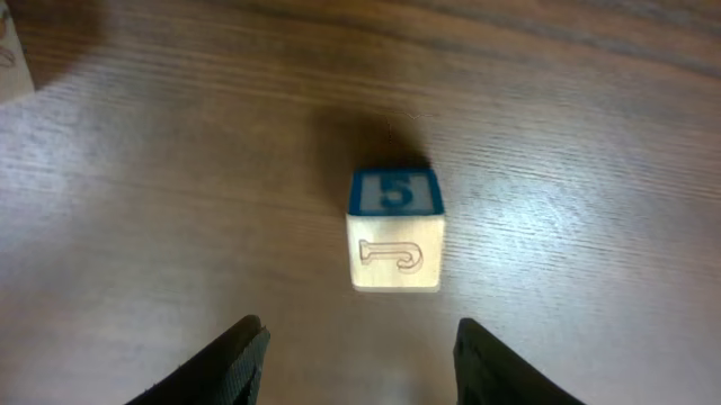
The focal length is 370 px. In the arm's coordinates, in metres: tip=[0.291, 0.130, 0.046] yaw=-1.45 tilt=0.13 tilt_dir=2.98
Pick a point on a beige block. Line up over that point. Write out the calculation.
Beige block: at (394, 242)
Where the gripper would land: (360, 263)
Gap right in the picture ≈ 0.010 m
Gap up in the picture ≈ 0.010 m
Picture right, in the arm's axes = (cos(yaw), sin(yaw)) = (cos(-1.45), sin(-1.45)) = (0.121, -0.993)
Picture up, in the arm's axes = (-sin(yaw), cos(yaw)) = (0.993, 0.121)
Move = gap right × picture right + gap up × picture up = 0.010 × (0.121, -0.993) + 0.010 × (0.993, 0.121) = (0.011, -0.009) m
Target = tip + move = (0.291, 0.130) + (0.011, -0.009) = (0.302, 0.121) m
Length of the move = √(0.011² + (-0.009)²) = 0.014 m
Already lined up (within 0.02 m)? 0.014 < 0.02, so yes
